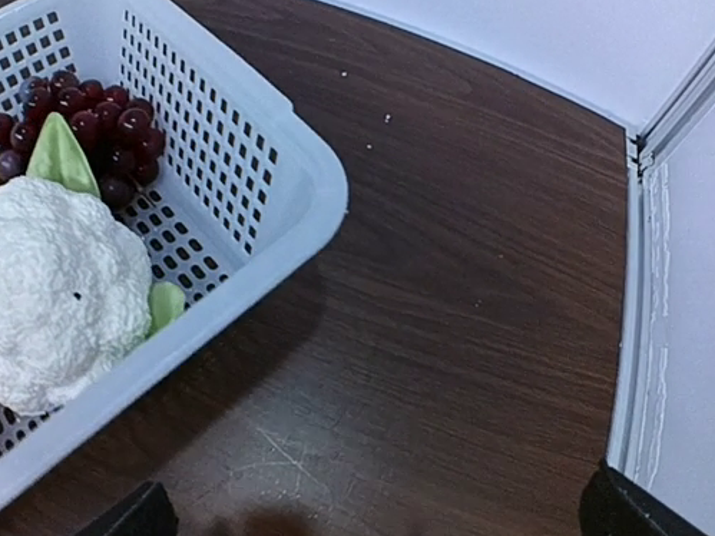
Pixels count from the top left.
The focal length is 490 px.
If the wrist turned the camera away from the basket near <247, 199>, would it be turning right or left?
right

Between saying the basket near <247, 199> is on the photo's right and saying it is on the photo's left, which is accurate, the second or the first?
the second

